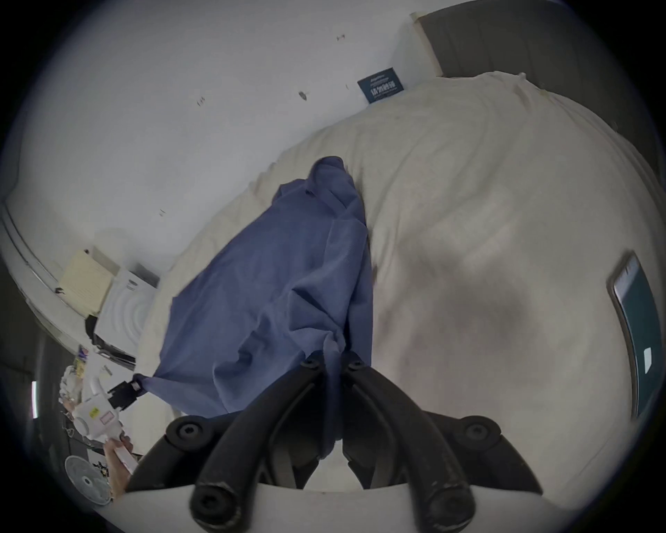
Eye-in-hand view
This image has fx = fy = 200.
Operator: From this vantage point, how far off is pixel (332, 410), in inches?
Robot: 3.2 inches
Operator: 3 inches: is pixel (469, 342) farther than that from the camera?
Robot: Yes
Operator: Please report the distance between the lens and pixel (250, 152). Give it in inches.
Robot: 28.9 inches
